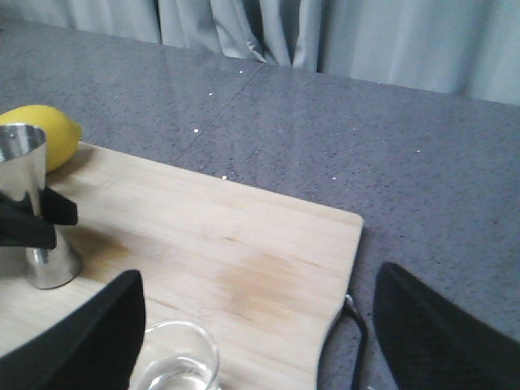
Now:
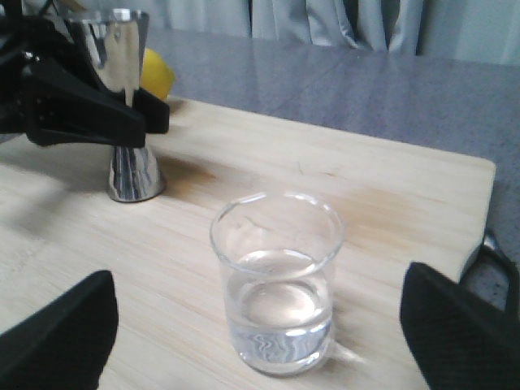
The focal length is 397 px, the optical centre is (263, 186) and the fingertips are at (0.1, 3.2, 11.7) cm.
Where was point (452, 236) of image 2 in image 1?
[321, 302]
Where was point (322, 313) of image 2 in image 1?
out of view
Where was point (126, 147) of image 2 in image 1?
[39, 247]
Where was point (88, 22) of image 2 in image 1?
out of view
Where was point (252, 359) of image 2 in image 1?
out of view
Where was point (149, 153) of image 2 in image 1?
[62, 243]
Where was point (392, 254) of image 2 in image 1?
[274, 326]
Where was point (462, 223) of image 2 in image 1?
[330, 286]
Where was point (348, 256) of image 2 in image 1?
[240, 332]
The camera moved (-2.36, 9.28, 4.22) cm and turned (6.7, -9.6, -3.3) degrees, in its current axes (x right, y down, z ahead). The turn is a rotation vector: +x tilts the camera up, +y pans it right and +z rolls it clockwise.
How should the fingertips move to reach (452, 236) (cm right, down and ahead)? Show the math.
In image 1: (321, 302)
Lens distortion: small
Corrected for the turn = (321, 302) rotated by (-6.7, 9.6, 3.3) degrees = (387, 366)
Shift in y = 366 - 236 = 130 px
Pixels from centre = 366 - 186 = 180 px
Depth = (focal length * move down - pixels from centre * move ahead) / shift = (397 * 9.28 - 180 * 4.22) / 130 = (3684.16 - 759.6) / 130 = 2924.56 / 130 = 22.5 cm
Right of the camera = (x - centre x) * depth / focal length = (452 - 263) * 22.5 / 397 = 10.7 cm
Down from the camera = (y - centre y) * depth / focal length = (236 - 186) * 22.5 / 397 = 2.8 cm
Offset = (right, down, depth) - fingertips = (10.7, 2.8, 22.5) - (0.1, 3.2, 11.7) = (10.6, -0.4, 10.8) cm
Between the fingers? no
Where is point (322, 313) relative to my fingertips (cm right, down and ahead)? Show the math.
In image 1: out of view, so can't triangulate
Depth by eye ≈ 17.3 cm
Right of the camera = (x - centre x) * depth / focal length = (322 - 263) * 17.3 / 397 = 2.6 cm
Down from the camera = (y - centre y) * depth / focal length = (313 - 186) * 17.3 / 397 = 5.5 cm
Offset = (right, down, depth) - fingertips = (2.6, 5.5, 17.3) - (0.1, 3.2, 11.7) = (2.5, 2.3, 5.6) cm
Between the fingers? no
